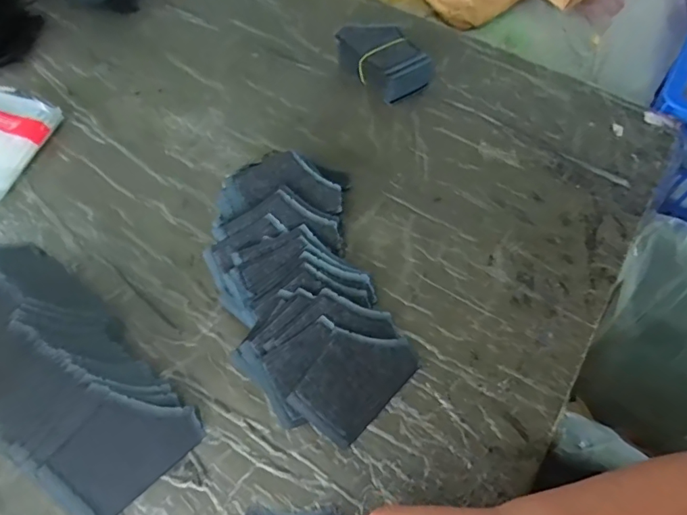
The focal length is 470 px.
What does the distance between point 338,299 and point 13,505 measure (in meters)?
0.298

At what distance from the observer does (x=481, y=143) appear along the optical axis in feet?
1.809

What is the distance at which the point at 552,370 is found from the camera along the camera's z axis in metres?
0.408

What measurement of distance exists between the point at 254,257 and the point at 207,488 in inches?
7.70

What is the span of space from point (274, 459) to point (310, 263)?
0.558 ft

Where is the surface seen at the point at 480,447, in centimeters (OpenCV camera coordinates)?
(11.1, 15.3, 37.6)

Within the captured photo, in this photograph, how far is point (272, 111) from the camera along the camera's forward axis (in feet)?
1.882

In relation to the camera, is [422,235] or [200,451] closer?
[200,451]

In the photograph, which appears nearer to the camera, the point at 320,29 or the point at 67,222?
the point at 67,222

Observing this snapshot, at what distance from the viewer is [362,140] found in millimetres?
549

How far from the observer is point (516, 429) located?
0.382 meters

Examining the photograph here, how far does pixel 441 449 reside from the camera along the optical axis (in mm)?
373

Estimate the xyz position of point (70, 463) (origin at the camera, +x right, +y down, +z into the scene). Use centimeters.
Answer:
(-20.7, 15.7, 35.4)

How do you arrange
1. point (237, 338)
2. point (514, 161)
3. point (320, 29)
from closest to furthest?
point (237, 338)
point (514, 161)
point (320, 29)

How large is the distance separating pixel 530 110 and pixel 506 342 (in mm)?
313

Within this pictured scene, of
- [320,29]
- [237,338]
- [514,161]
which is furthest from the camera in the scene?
[320,29]

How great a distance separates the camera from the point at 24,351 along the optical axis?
0.363 metres

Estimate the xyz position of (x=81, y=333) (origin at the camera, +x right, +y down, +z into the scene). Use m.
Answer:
(-0.220, 0.064, 0.390)

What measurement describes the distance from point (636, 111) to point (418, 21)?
0.304 metres

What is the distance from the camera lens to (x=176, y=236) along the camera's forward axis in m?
0.480

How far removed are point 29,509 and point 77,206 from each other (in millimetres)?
291

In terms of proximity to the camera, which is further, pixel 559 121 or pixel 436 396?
pixel 559 121

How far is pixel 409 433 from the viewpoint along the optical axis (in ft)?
1.252
